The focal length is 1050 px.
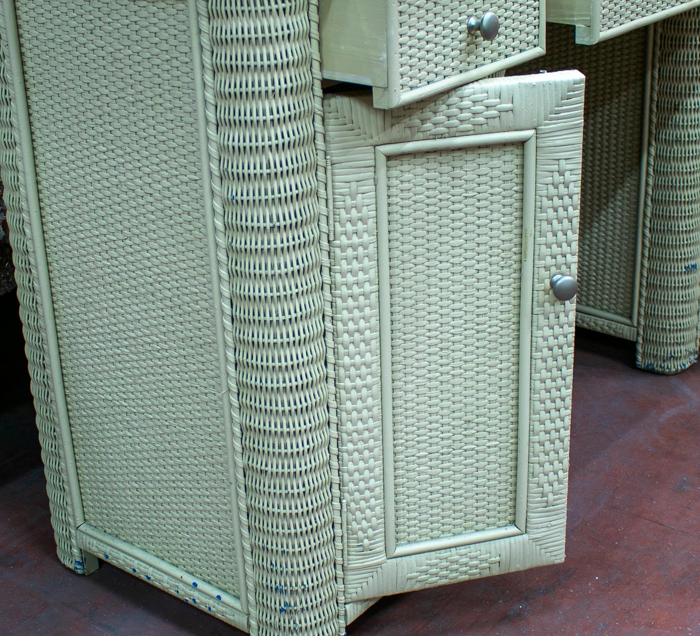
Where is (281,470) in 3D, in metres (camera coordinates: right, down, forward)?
(-0.08, 0.18, 1.24)

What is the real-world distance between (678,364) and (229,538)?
3.52 ft

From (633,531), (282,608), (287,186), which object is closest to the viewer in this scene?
(287,186)

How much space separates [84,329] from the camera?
4.60ft

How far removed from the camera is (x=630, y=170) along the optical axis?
197 cm

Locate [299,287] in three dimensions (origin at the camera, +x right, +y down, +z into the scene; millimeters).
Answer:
(-56, -34, 1168)

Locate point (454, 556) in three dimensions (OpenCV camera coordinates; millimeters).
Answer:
(137, 309, 1380)

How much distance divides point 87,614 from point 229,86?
2.67ft

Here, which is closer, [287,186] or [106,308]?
[287,186]

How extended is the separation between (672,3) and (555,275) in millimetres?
473

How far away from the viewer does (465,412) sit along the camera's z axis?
52.3 inches

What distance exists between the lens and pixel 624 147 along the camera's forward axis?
6.44 feet

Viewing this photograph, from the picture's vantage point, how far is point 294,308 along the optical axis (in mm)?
1174

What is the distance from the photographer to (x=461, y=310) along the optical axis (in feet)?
4.20

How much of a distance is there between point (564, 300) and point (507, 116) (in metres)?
0.24

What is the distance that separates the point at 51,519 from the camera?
5.33 feet

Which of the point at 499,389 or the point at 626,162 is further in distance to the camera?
the point at 626,162

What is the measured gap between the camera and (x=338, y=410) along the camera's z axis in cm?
125

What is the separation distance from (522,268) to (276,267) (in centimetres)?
32

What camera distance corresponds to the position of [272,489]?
1.26 meters

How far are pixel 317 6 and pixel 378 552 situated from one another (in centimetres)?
67

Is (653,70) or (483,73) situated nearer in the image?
(483,73)

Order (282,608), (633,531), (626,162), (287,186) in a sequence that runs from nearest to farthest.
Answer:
(287,186) < (282,608) < (633,531) < (626,162)
